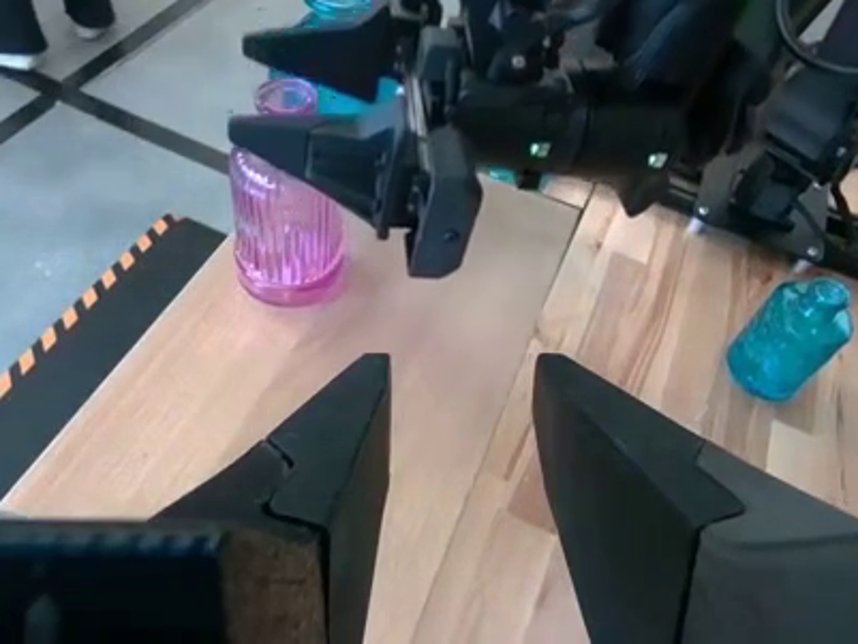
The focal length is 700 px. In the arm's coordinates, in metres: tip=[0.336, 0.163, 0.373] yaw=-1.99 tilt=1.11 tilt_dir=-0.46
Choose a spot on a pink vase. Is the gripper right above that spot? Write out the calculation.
Pink vase: pixel (287, 215)
Going straight down, the gripper lands: below the image
Error right in the image ≈ -0.061 m
Error up in the image ≈ 0.203 m
Image right, in the arm's axes = (cos(yaw), sin(yaw)) = (cos(-1.99), sin(-1.99)) = (-0.407, -0.913)
Image up, in the arm's axes = (-sin(yaw), cos(yaw)) = (0.913, -0.407)
Move = error right * image right + error up * image up = -0.061 * (-0.407, -0.913) + 0.203 * (0.913, -0.407) = (0.210, -0.027) m
Target = tip + move = (0.336, 0.163) + (0.210, -0.027) = (0.546, 0.136) m
Distance to move = sqrt(0.210^2 + (-0.027)^2) = 0.212 m
Lined up (within 0.02 m)? 0.212 >= 0.02, so no
